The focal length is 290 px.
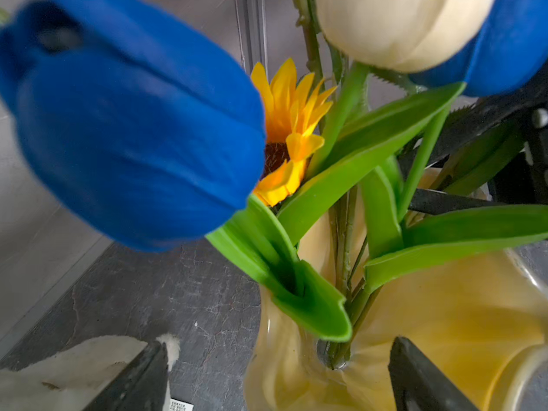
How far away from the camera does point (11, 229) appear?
318 mm

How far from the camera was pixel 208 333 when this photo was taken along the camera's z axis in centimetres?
33.9

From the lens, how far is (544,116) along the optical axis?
0.099 meters

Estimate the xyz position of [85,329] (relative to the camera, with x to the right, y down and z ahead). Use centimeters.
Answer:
(-21.8, 13.3, 34.5)

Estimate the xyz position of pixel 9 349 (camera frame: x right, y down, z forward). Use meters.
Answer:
(-0.295, 0.150, 0.335)

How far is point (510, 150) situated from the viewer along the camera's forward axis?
0.111 m

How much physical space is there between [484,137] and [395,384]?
0.320ft

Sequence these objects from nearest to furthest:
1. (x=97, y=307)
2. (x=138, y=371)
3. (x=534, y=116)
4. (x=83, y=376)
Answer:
(x=138, y=371) → (x=534, y=116) → (x=83, y=376) → (x=97, y=307)

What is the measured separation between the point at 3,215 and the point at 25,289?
3.95 inches

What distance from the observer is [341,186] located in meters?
0.098

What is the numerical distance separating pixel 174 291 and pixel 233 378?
0.389ft

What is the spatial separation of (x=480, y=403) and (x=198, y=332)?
28.6cm

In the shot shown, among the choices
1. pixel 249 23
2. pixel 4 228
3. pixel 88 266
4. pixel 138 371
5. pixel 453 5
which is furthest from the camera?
pixel 249 23

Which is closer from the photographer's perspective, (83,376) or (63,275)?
(83,376)

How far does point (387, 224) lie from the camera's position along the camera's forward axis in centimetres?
12.4

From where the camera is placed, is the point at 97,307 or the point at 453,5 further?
the point at 97,307

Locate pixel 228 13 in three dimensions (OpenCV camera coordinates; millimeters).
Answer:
(-75, -295, 467)

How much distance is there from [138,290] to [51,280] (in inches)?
4.48

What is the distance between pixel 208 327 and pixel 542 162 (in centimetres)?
32.9

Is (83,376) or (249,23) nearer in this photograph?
(83,376)

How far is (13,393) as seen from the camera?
15.6 cm

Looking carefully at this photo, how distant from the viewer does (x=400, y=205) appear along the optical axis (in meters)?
0.121

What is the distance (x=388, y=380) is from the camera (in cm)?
13.8
